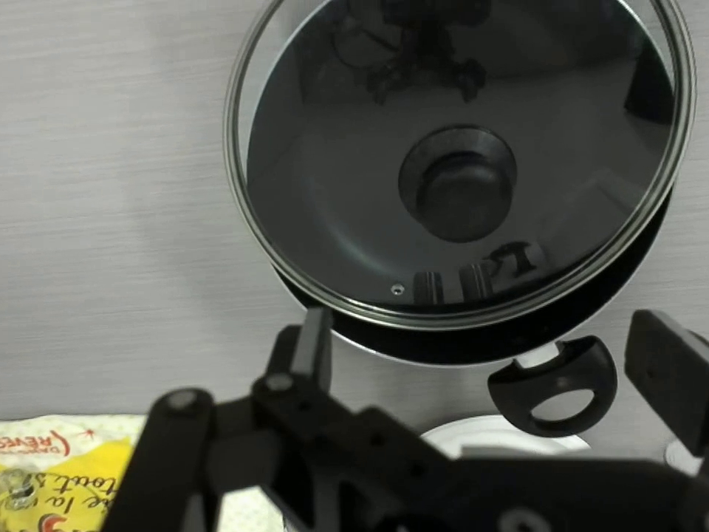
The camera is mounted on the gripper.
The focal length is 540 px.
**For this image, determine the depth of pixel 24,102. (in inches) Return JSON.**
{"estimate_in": 16.5}

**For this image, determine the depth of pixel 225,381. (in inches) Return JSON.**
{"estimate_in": 20.3}

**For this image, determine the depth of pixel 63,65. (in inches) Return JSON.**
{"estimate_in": 15.9}

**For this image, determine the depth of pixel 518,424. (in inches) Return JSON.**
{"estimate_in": 14.9}

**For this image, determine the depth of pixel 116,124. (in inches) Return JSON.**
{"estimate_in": 16.5}

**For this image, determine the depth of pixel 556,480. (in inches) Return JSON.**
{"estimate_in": 3.5}

